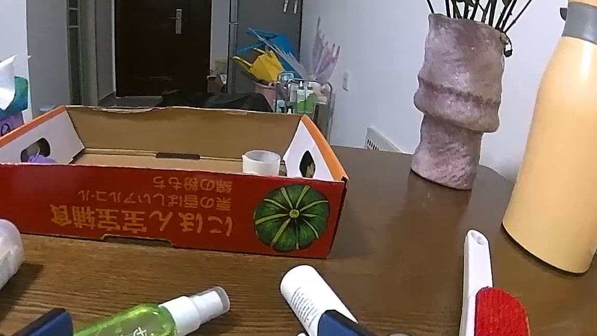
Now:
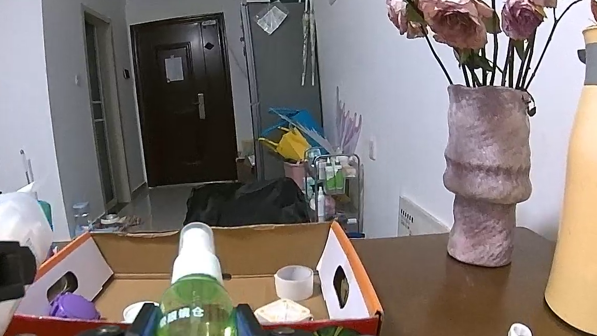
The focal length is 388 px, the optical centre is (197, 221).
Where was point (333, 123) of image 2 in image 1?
[310, 52]
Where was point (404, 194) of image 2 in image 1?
[373, 125]
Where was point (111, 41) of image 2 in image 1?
out of view
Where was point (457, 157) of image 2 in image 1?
[430, 79]
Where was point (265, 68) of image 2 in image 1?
out of view
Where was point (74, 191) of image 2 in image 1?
[42, 94]
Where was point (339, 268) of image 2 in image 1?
[307, 153]
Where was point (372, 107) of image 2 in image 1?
[352, 40]
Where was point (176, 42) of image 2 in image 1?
out of view
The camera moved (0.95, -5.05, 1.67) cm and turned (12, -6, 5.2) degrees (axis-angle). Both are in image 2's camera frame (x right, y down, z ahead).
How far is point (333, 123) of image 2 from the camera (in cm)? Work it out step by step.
In image 1: (310, 52)
Lens distortion: too large to triangulate
Estimated depth ≈ 244.4 cm
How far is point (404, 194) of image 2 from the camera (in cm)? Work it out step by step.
In image 1: (373, 125)
Lens distortion: too large to triangulate
Estimated depth ≈ 133.7 cm
